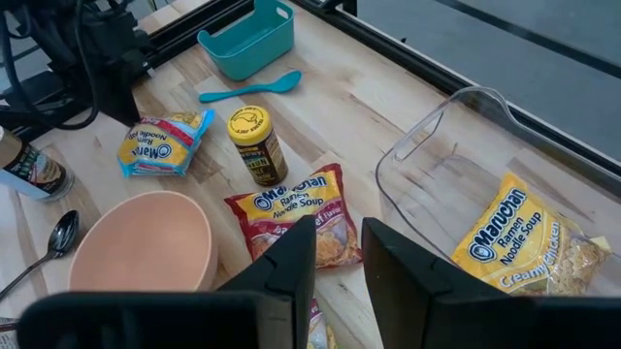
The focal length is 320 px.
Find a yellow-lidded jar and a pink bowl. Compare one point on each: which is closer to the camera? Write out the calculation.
Yellow-lidded jar: at (248, 125), depth ≈ 33.9 cm
Pink bowl: at (147, 251), depth ≈ 37.5 cm
Depths: 33.9 < 37.5
Answer: yellow-lidded jar
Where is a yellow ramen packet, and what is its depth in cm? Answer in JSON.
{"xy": [525, 250], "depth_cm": 28.4}
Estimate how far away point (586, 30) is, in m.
1.67
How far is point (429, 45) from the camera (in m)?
1.78
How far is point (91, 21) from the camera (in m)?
0.34
